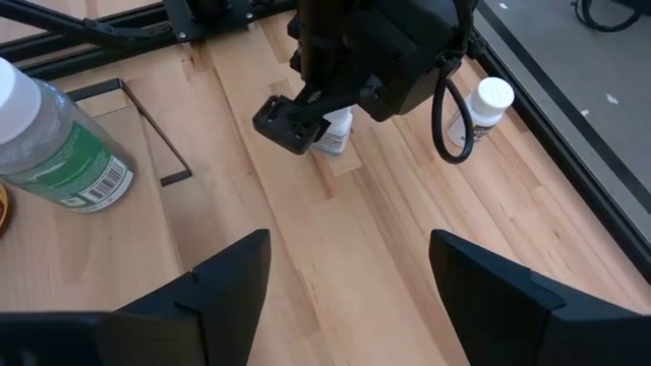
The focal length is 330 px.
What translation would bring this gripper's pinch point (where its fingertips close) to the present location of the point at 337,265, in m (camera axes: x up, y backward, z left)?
(-0.078, -0.287, -0.006)

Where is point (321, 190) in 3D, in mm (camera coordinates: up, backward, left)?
(-6, -432, 2)

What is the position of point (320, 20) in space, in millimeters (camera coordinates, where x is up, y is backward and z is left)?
(117, -232, 2)

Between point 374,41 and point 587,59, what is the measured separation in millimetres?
1953

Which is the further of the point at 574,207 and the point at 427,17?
the point at 574,207

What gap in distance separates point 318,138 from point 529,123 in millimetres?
348

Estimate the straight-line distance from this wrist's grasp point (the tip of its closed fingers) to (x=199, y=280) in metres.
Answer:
0.054

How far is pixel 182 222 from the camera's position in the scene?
409mm

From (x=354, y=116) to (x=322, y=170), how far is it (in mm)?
98

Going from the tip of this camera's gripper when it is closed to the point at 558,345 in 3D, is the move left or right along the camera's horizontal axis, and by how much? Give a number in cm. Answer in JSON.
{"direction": "right", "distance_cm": 3.0}

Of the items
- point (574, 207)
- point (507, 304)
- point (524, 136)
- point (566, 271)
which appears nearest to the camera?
point (507, 304)

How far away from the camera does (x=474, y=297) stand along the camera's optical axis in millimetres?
81

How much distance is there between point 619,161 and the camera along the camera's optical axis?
1.384 meters

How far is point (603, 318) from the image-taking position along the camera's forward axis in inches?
2.00

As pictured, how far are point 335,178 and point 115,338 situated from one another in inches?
15.93

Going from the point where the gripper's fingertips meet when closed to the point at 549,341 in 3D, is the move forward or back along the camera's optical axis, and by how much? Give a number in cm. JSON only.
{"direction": "back", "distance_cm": 5.1}

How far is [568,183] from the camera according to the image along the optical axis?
0.451 m

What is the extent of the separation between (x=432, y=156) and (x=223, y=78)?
1.078 feet

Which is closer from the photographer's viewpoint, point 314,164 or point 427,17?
point 427,17

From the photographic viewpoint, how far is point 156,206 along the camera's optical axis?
26.2 centimetres

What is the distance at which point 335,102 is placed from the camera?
278mm

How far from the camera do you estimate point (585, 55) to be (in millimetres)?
1604

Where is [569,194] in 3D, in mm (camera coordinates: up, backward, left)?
(-12, -445, -335)

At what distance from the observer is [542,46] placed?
1.617 metres

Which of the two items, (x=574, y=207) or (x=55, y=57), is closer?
(x=574, y=207)

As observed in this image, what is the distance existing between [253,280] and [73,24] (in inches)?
20.79

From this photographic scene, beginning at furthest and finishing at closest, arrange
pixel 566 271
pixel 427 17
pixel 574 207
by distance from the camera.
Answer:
pixel 574 207, pixel 566 271, pixel 427 17
